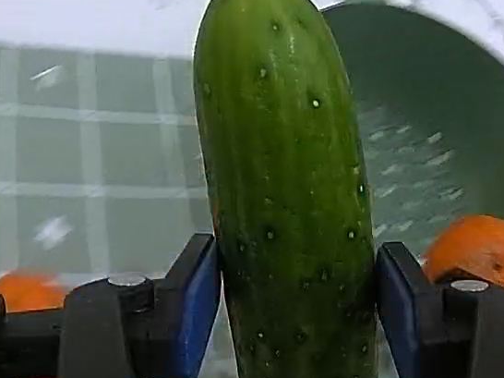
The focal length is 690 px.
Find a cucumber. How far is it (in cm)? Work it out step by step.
Pixel: (279, 126)
Edges: (213, 219), (367, 194)
Apparent span = sqrt((367 - 213)^2 + (219 - 194)^2) = 156 px
True span ≈ 3.0 cm
Distance = focal length * true span / apparent span = 690 * 3.0 / 156 = 13.3 cm
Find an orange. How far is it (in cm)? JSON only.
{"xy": [22, 288], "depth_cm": 27.2}
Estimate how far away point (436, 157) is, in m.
0.46
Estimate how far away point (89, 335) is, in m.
0.09
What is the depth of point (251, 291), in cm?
13.0
